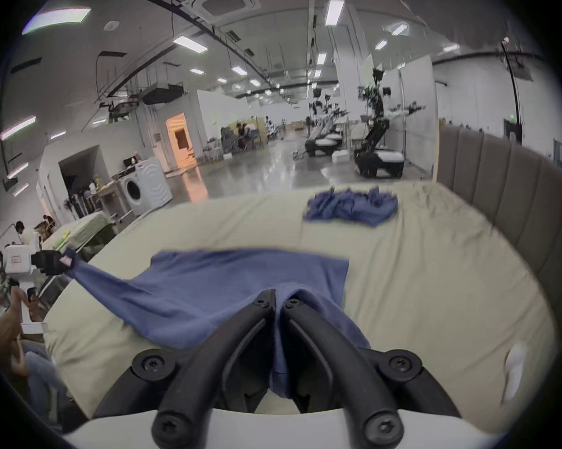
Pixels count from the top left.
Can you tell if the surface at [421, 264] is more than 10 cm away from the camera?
yes
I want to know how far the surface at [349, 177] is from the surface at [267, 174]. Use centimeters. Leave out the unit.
141.2
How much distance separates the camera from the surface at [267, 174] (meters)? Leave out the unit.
3.004
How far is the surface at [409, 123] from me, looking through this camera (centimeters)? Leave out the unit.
211.7
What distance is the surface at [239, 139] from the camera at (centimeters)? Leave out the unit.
621.4
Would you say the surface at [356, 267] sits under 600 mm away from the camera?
yes
